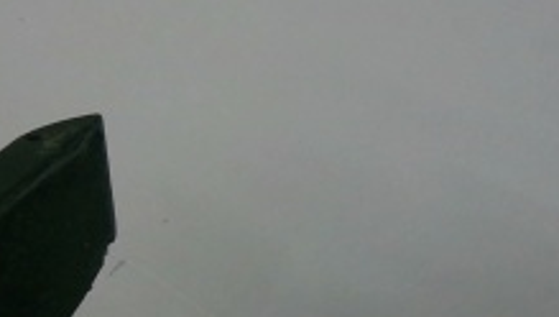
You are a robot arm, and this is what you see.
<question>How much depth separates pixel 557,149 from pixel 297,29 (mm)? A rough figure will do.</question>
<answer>49</answer>
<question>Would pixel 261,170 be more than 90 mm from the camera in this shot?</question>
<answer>Yes</answer>
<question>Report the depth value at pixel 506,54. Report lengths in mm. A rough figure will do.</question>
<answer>202</answer>
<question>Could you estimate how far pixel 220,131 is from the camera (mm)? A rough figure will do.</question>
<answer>200</answer>
